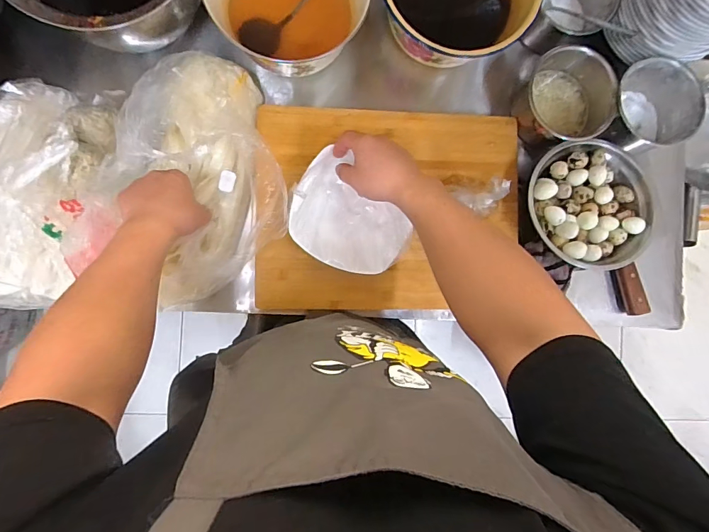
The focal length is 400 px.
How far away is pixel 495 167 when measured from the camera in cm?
60.4

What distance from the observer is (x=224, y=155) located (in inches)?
21.38

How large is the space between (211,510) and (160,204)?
33.4cm

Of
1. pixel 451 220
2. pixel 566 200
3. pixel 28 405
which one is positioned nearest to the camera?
pixel 28 405

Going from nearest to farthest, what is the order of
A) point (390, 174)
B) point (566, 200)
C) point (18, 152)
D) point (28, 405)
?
point (28, 405)
point (390, 174)
point (18, 152)
point (566, 200)

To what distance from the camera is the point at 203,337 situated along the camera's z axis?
4.393 feet

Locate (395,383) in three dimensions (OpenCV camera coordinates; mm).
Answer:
(30, 86, 290)

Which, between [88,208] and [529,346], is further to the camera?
[88,208]

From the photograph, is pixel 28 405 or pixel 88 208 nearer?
pixel 28 405

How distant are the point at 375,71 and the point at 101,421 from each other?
61.5 cm

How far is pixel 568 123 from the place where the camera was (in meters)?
0.607

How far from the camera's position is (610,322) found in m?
0.644

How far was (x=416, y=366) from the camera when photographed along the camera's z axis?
33.0 cm

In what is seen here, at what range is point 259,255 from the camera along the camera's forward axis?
56.4 centimetres

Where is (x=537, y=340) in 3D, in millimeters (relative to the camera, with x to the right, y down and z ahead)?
(145, 60, 315)

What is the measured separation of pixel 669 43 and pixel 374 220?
46.2 centimetres

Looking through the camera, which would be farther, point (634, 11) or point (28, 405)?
point (634, 11)

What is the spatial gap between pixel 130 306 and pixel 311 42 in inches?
18.04

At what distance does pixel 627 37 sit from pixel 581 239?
0.956ft

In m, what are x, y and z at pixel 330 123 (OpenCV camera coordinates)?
(-0.035, -0.211, 0.588)

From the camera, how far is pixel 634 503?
0.684ft

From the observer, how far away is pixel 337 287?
1.931 ft

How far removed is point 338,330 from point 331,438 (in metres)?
0.168
